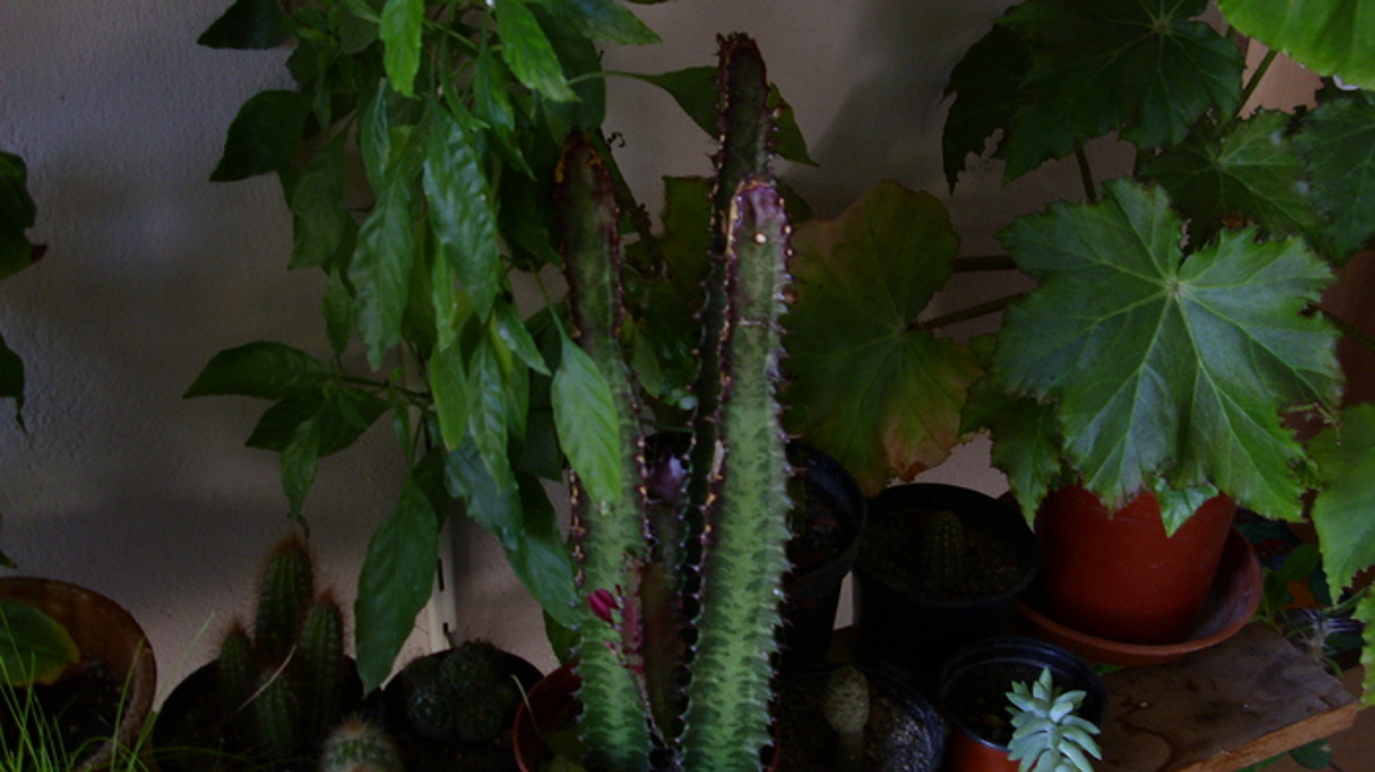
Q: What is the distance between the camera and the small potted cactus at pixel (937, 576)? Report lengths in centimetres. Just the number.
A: 102.0
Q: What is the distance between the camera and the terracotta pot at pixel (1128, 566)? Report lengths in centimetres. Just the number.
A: 103.8
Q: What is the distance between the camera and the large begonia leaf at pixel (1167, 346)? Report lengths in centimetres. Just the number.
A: 92.6
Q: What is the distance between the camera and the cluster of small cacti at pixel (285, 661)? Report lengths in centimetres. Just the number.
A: 92.7
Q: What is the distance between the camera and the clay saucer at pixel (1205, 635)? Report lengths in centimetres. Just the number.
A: 106.4
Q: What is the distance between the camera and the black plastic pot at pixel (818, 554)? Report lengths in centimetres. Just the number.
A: 98.4
